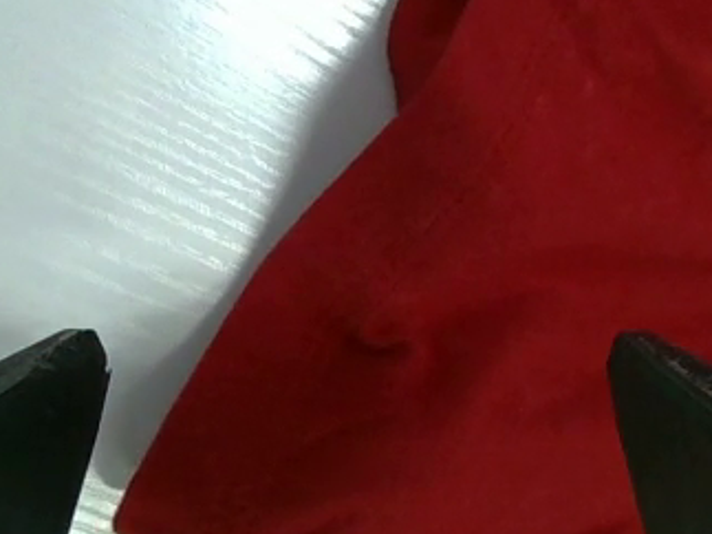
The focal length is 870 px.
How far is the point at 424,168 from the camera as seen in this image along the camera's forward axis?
0.18 m

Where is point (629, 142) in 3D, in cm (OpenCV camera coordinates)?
(6.2, -2.8, 19.3)

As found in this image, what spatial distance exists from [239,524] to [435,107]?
0.09 metres

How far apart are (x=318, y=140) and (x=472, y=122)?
32mm

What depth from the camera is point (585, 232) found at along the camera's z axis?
193 millimetres

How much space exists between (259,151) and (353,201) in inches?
0.89

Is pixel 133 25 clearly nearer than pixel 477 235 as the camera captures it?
Yes

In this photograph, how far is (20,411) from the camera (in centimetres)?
11.9

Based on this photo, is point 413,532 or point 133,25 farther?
point 413,532

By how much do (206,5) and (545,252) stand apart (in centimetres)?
8.9

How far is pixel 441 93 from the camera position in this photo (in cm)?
17.2

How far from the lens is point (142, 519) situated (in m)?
0.17

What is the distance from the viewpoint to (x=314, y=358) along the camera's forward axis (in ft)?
0.58

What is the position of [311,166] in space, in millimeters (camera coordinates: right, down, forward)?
(-9, -21, 182)

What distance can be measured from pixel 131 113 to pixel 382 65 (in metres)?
0.05

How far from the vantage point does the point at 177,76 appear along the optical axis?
168 millimetres

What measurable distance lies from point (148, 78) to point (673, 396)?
0.361 ft

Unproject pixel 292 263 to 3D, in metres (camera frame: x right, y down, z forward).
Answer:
(-0.012, -0.001, 0.170)

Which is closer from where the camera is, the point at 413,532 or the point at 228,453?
the point at 228,453

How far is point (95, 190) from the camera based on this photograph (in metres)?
0.17

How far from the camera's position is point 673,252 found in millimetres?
206
